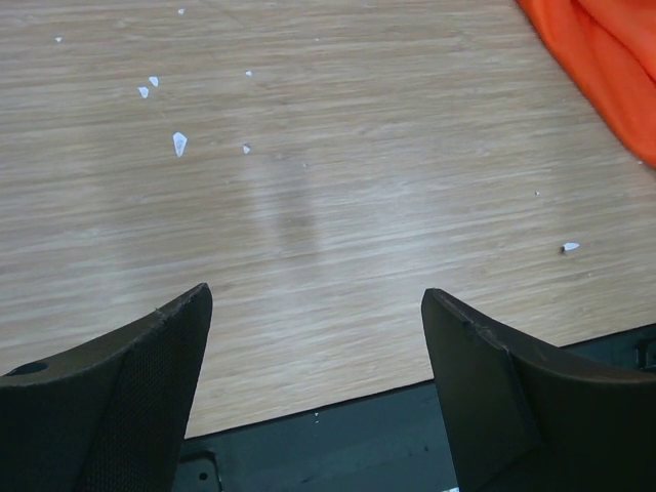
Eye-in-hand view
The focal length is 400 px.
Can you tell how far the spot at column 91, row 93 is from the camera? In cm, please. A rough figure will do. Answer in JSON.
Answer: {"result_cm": 27}
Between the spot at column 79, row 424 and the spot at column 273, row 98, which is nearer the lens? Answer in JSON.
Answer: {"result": "spot at column 79, row 424"}
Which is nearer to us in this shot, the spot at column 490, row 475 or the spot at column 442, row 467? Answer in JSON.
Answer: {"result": "spot at column 490, row 475"}
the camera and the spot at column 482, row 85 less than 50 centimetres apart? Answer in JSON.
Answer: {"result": true}
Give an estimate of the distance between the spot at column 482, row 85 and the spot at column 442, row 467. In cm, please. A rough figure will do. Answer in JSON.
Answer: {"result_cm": 33}
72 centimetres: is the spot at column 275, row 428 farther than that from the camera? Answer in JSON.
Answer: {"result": false}
